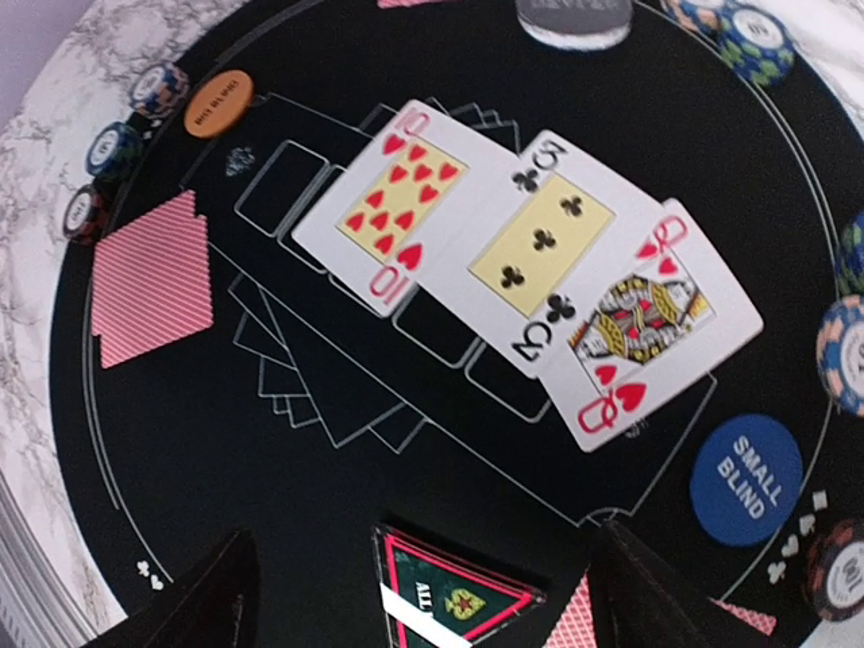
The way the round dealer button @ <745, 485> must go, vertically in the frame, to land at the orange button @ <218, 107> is up.
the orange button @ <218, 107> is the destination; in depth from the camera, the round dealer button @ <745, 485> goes farther
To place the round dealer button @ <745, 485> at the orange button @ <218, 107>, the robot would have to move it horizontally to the left in the image.
